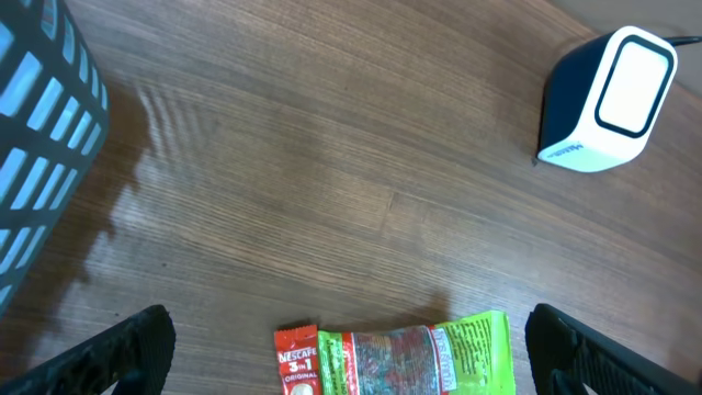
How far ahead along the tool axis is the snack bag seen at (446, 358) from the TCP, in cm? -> 13.0
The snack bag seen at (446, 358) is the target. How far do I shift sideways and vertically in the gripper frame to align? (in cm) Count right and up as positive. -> 7.7, -17.0
